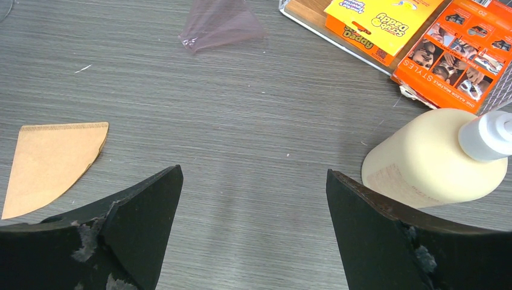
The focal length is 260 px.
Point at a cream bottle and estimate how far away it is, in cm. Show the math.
Pixel: (436, 165)
Endpoints: (436, 109), (436, 205)
Apparent size = 205 − 109 = 96 px
Actual size ≈ 7.9 cm
Distance = focal length × actual size ÷ apparent size = 260 × 7.9 ÷ 96 = 21.4 cm
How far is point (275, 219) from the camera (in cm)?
29.8
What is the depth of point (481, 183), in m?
0.192
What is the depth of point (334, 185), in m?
0.136
